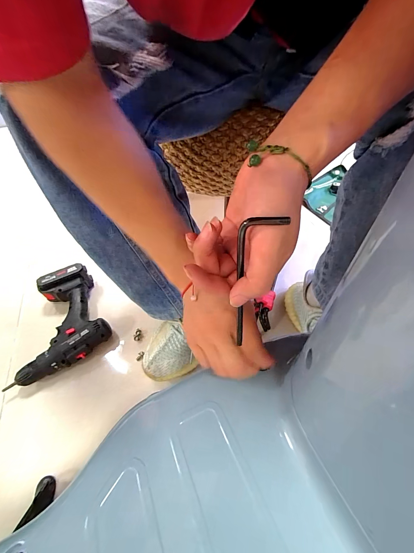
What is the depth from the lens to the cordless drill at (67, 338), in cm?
54.9
